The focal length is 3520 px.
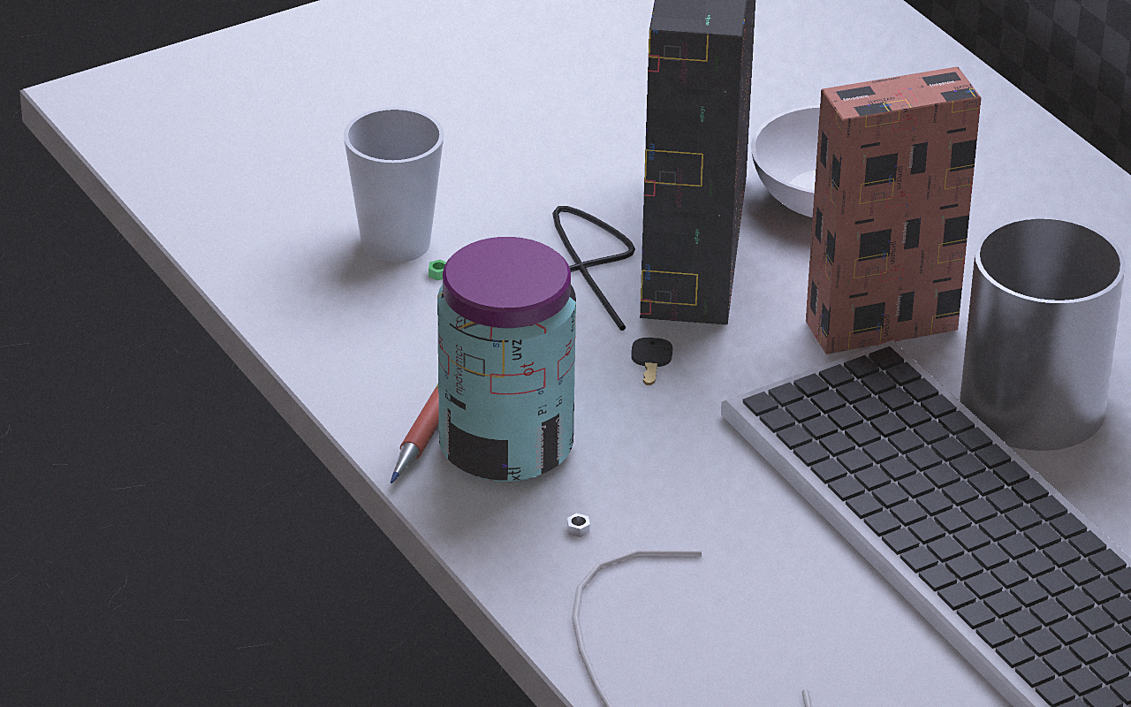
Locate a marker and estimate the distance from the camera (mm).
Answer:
(418,435), 2161 mm

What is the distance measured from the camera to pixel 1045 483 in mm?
2131

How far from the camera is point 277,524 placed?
10.581 ft

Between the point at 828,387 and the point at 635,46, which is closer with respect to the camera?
the point at 828,387

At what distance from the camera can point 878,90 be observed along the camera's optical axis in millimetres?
2172

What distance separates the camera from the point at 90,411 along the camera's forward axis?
11.007 ft

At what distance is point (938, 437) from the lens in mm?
2161

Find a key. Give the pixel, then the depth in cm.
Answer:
(651,355), 224.6 cm

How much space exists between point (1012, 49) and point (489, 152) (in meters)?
0.42

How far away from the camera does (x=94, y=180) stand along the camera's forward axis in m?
2.41

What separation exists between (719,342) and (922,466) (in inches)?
7.39

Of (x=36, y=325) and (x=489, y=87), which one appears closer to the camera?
(x=489, y=87)

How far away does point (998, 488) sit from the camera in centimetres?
212.3

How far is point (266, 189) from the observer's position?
7.857ft

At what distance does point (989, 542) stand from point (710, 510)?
170 mm

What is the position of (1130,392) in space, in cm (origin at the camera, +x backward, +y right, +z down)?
(-222.7, 35.8, 2.5)

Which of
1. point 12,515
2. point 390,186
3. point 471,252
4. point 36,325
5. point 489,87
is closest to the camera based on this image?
point 471,252

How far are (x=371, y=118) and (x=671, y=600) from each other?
0.44m

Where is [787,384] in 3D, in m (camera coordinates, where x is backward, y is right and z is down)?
(-2.201, 0.139, 0.020)
